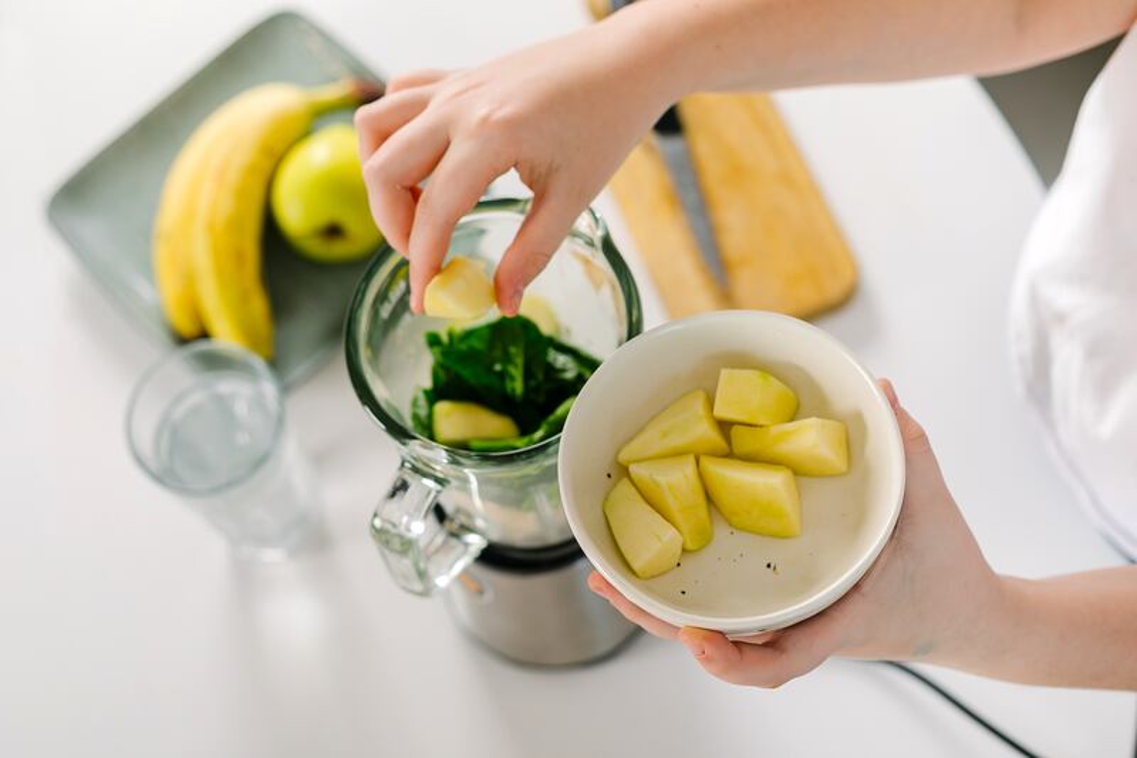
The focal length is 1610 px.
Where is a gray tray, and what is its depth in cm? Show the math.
Pixel: (144, 164)
Endpoints: (175, 343), (266, 19)
Size in the image = √((266 − 175)² + (343 − 19)²) = 337 px
Physical size ≈ 22.2 cm
Distance = focal length × physical size ÷ size in the image = 1610 × 22.2 ÷ 337 = 106.1 cm
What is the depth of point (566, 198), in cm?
76.6
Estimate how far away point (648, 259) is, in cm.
98.8
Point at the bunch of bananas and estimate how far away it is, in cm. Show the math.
Pixel: (230, 211)
Endpoints: (182, 336), (279, 83)
Size in the image = √((279 − 182)² + (336 − 83)²) = 271 px
Physical size ≈ 17.0 cm
Distance = focal length × physical size ÷ size in the image = 1610 × 17.0 ÷ 271 = 101.0 cm
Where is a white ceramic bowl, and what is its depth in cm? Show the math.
Pixel: (741, 558)
Endpoints: (593, 376), (874, 558)
Size in the image = √((874 − 593)² + (558 − 376)²) = 335 px
Physical size ≈ 14.7 cm
Distance = focal length × physical size ÷ size in the image = 1610 × 14.7 ÷ 335 = 70.6 cm
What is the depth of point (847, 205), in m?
1.01
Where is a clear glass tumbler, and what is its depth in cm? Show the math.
Pixel: (226, 447)
Endpoints: (164, 359), (297, 546)
Size in the image = √((297 − 164)² + (546 − 359)²) = 229 px
Physical size ≈ 13.7 cm
Distance = focal length × physical size ÷ size in the image = 1610 × 13.7 ÷ 229 = 96.3 cm
